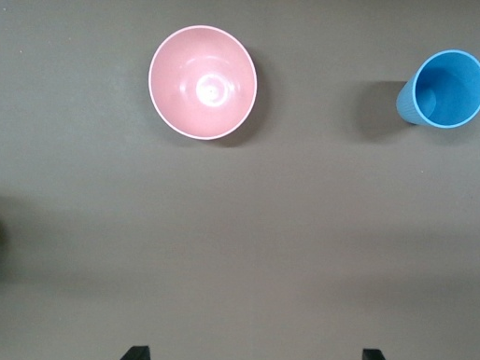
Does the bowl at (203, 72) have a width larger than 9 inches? No
